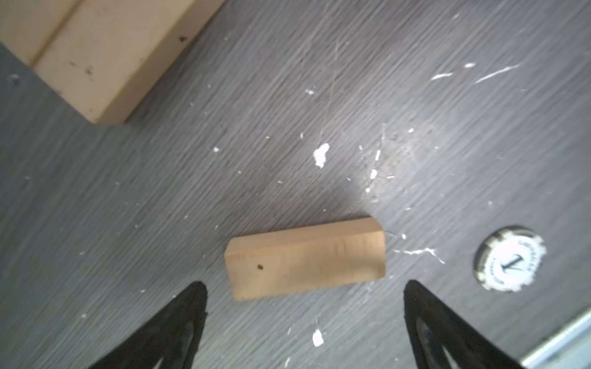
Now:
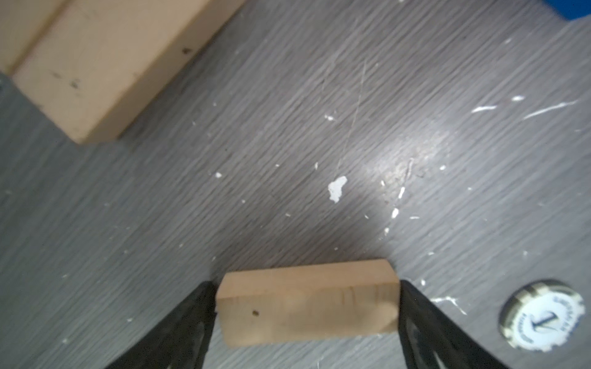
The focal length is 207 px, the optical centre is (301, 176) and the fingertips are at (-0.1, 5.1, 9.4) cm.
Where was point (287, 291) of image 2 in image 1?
[287, 245]
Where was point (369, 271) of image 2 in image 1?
[357, 225]
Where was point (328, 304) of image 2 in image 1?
[323, 256]
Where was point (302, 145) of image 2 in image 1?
[288, 117]
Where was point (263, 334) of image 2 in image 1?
[267, 286]
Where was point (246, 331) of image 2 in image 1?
[252, 285]
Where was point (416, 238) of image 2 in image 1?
[394, 196]
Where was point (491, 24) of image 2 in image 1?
[441, 2]
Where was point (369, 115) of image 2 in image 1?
[344, 87]
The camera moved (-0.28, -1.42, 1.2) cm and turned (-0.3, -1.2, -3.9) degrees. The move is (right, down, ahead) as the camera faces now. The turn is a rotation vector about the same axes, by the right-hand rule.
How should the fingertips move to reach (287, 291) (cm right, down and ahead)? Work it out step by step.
In image 1: (287, 245)
Lens distortion: small
Corrected for the turn = (287, 245) rotated by (0.3, 1.2, 3.9) degrees = (287, 243)
Disparity in y = 243 - 291 = -48 px
Pixels from centre = 243 - 176 = 67 px
Depth = (focal length · move down - pixels from centre · move ahead) / disparity = (207 · (-1.42) - 67 · 1.2) / (-48) = (-293.94 - 80.4) / (-48) = -374.34 / (-48) = 7.8 cm
Right of the camera ≈ -0.5 cm
Down from the camera ≈ 4.1 cm
From the fingertips = (right, down, depth) - fingertips = (-0.5, 4.1, 7.8) - (-0.1, 5.1, 9.4) = (-0.4, -1.0, -1.6) cm
Between the fingers? maybe
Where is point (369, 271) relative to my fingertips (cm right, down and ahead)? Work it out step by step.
In image 1: (357, 225)
Lens distortion: small
Corrected for the turn = (357, 225) rotated by (0.3, 1.2, 3.9) degrees = (358, 228)
Disparity in y = 228 - 271 = -43 px
Pixels from centre = 228 - 176 = 52 px
Depth = (focal length · move down - pixels from centre · move ahead) / disparity = (207 · (-1.42) - 52 · 1.2) / (-43) = (-293.94 - 62.4) / (-43) = -356.34 / (-43) = 8.3 cm
Right of the camera ≈ 2.7 cm
Down from the camera ≈ 3.5 cm
From the fingertips = (right, down, depth) - fingertips = (2.7, 3.5, 8.3) - (-0.1, 5.1, 9.4) = (2.8, -1.6, -1.1) cm
Between the fingers? no
